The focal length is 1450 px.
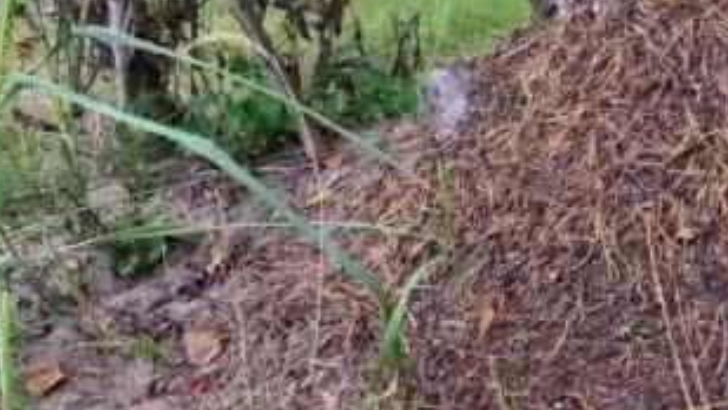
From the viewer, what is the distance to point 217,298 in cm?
323

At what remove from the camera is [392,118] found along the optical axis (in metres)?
3.85

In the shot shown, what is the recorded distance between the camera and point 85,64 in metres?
4.00

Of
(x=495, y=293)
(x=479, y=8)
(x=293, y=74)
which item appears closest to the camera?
(x=495, y=293)

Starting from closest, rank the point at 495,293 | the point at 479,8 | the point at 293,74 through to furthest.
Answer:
1. the point at 495,293
2. the point at 293,74
3. the point at 479,8

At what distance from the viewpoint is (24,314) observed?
10.8 ft

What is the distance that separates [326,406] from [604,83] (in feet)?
3.04

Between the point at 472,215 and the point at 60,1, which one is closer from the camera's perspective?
the point at 472,215

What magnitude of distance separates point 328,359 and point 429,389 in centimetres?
26

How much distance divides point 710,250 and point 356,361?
726mm

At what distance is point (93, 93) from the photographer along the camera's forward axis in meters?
4.17

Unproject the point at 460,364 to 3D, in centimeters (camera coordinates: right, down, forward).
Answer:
(18, 30, 275)

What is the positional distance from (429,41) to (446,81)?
1.92 metres

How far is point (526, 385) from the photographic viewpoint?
271 cm

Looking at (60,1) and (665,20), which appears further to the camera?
(60,1)

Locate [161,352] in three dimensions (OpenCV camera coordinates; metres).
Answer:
(-0.43, 0.32, 3.13)

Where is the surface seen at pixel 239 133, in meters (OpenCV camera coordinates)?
(-0.32, -0.18, 3.72)

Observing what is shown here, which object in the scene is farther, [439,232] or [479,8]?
[479,8]

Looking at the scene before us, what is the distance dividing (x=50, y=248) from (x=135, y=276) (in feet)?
0.69

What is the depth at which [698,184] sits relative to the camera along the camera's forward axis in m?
2.87

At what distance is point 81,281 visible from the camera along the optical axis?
3.33 m

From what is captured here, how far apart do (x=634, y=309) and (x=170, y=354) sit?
3.32ft

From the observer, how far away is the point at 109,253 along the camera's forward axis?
3441mm
